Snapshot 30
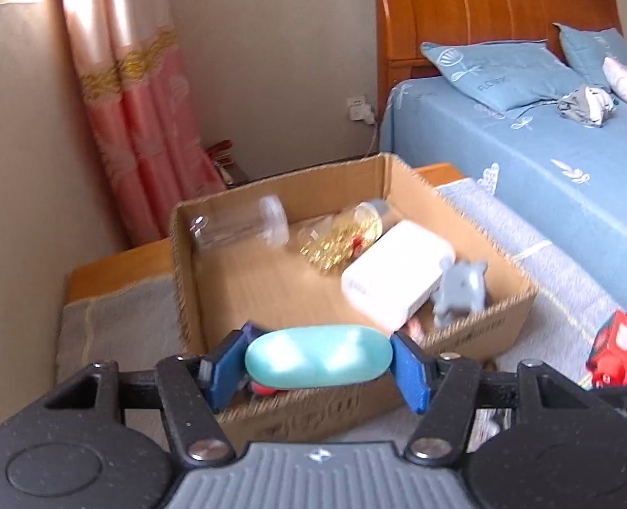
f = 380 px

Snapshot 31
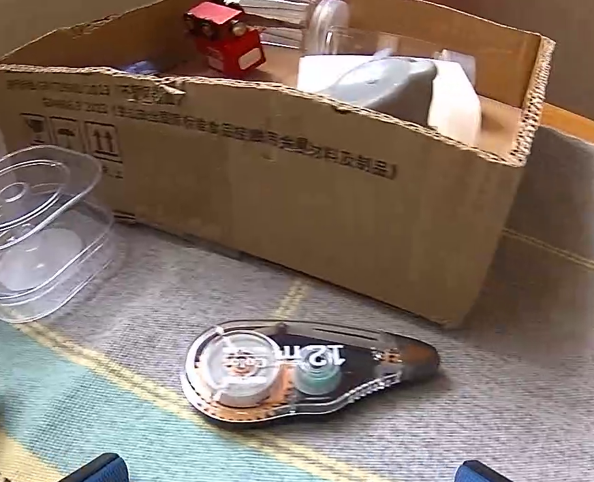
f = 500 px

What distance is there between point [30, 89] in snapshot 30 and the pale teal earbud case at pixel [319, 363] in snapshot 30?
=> 524 mm
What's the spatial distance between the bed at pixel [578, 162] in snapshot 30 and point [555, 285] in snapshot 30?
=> 635 mm
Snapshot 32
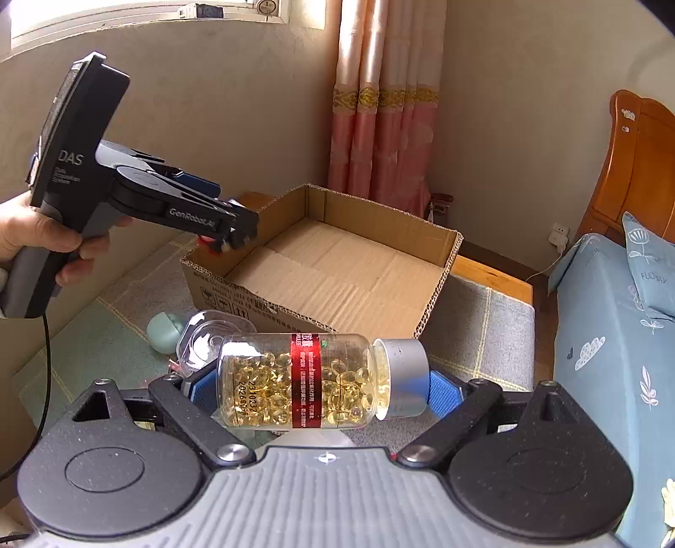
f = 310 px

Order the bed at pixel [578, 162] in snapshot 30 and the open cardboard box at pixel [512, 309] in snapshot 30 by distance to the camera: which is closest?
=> the open cardboard box
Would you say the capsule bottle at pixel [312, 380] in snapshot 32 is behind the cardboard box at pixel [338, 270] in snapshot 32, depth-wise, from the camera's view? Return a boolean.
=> false
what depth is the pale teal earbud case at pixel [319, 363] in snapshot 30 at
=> 129 mm
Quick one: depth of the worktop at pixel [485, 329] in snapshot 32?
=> 371 mm
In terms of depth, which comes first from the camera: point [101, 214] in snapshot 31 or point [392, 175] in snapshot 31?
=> point [392, 175] in snapshot 31
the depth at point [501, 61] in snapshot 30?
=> 1147 mm
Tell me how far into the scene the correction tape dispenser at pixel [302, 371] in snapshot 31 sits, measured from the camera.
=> 162 mm
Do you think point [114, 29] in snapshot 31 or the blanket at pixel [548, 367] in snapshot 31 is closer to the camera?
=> the blanket at pixel [548, 367] in snapshot 31
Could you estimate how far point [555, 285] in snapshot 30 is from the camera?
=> 348 mm
